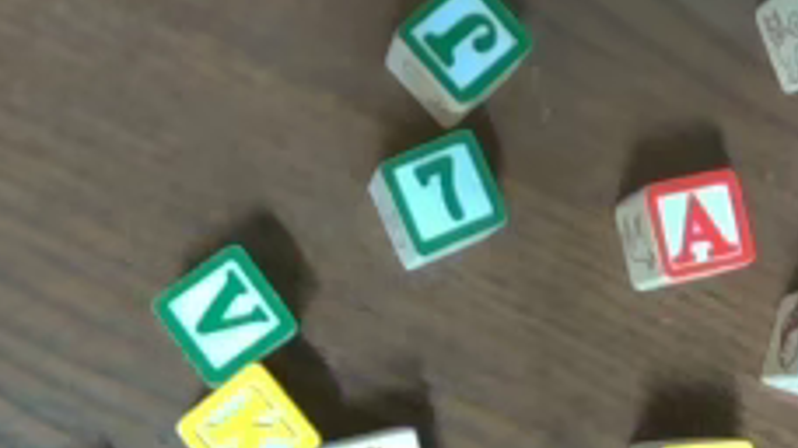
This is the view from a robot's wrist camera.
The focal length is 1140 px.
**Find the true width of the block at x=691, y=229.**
About 39 mm.

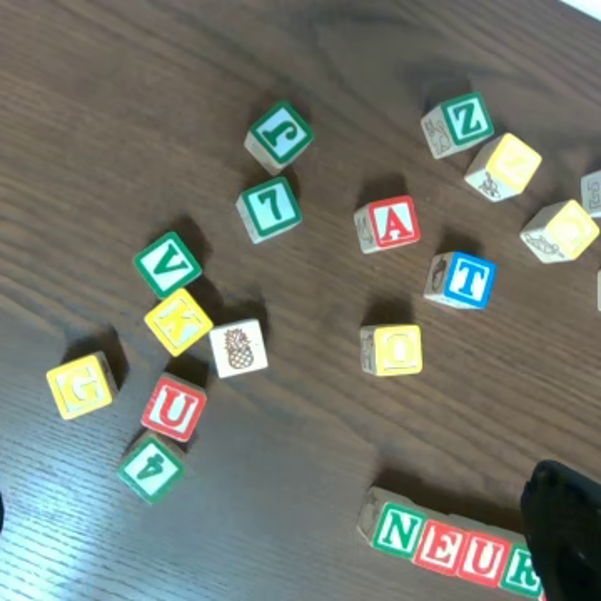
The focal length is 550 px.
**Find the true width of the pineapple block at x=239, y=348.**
About 32 mm.

